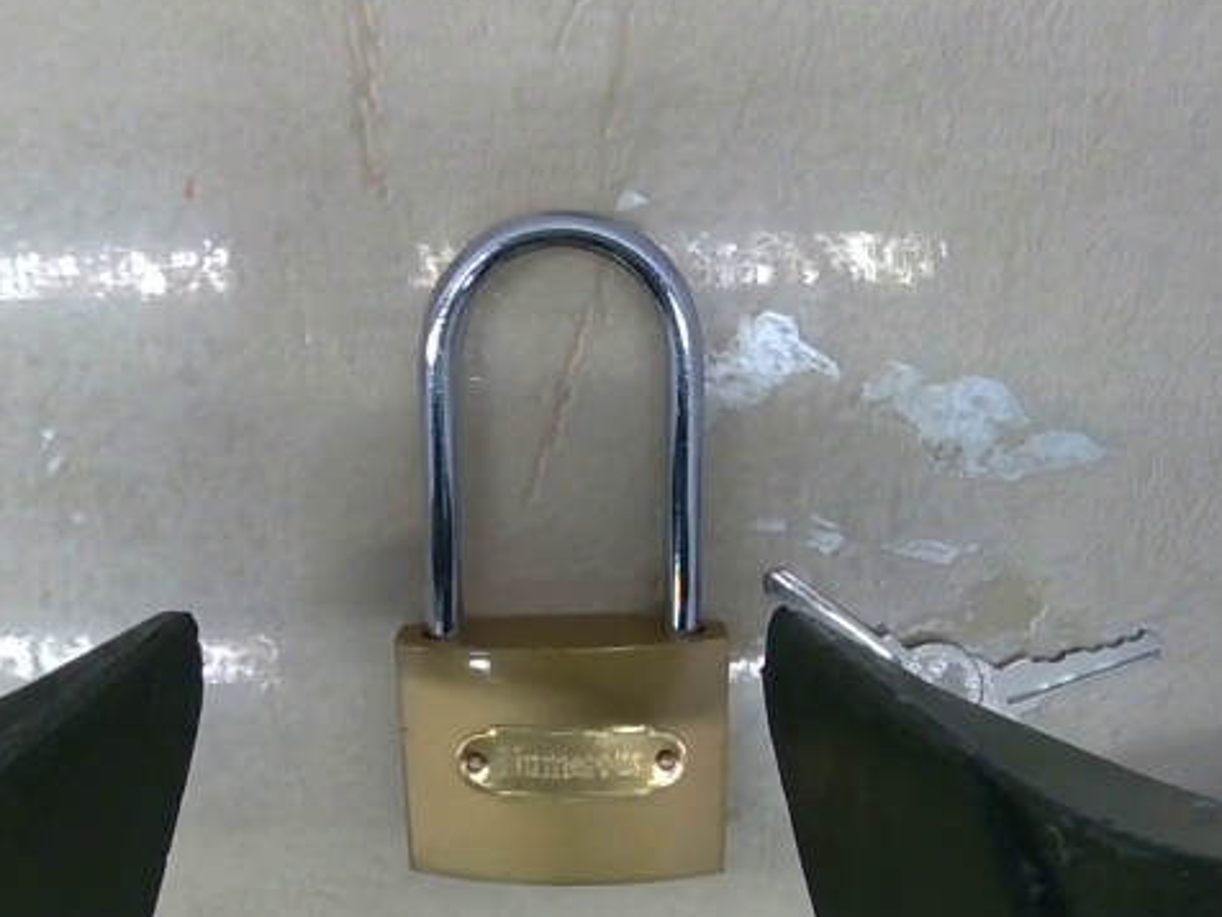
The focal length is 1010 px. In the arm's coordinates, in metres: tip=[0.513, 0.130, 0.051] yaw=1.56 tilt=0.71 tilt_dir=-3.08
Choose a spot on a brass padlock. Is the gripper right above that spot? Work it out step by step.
Brass padlock: pixel (563, 735)
Where the gripper would land: (493, 582)
Gap right in the image ≈ 0.013 m
Gap up in the image ≈ -0.023 m
Image right, in the arm's axes = (cos(yaw), sin(yaw)) = (cos(1.56), sin(1.56)) = (0.011, 1.000)
Image up, in the arm's axes = (-sin(yaw), cos(yaw)) = (-1.000, 0.011)
Move = gap right * image right + gap up * image up = 0.013 * (0.011, 1.000) + (-0.023) * (-1.000, 0.011) = (0.023, 0.013) m
Target = tip + move = (0.513, 0.130) + (0.023, 0.013) = (0.536, 0.143) m
Distance to move = sqrt(0.023^2 + 0.013^2) = 0.026 m
Lined up (within 0.02 m)? 0.026 >= 0.02, so no
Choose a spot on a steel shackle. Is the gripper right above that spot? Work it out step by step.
Steel shackle: pixel (568, 229)
Where the gripper would land: (493, 582)
Gap right in the image ≈ 0.012 m
Gap up in the image ≈ 0.061 m
Image right, in the arm's axes = (cos(yaw), sin(yaw)) = (cos(1.56), sin(1.56)) = (0.011, 1.000)
Image up, in the arm's axes = (-sin(yaw), cos(yaw)) = (-1.000, 0.011)
Move = gap right * image right + gap up * image up = 0.012 * (0.011, 1.000) + 0.061 * (-1.000, 0.011) = (-0.061, 0.013) m
Target = tip + move = (0.513, 0.130) + (-0.061, 0.013) = (0.452, 0.143) m
Distance to move = sqrt((-0.061)^2 + 0.013^2) = 0.062 m
Lined up (within 0.02 m)? 0.062 >= 0.02, so no
